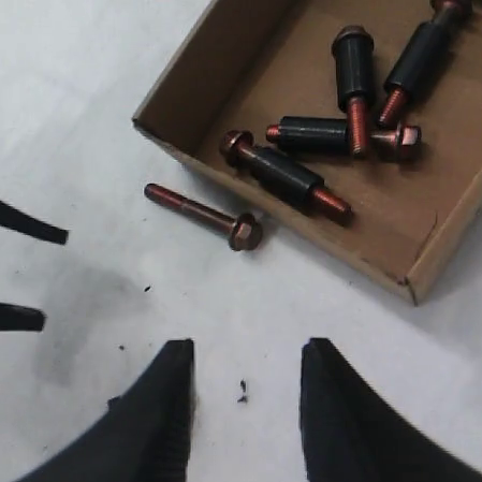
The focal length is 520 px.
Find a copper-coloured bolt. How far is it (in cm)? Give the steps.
Location: (398, 144)
Edges: (377, 145), (422, 140)
Apparent span = sqrt((422 - 377)^2 + (145 - 140)^2) = 45 px
True span: about 2.0 cm
Depth = focal length * true span / apparent span = 520 * 2.0 / 45 = 23.1 cm
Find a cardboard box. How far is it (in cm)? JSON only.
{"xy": [253, 64], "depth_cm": 28.7}
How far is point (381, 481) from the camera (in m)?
0.066
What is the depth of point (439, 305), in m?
0.227
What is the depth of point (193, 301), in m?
0.266
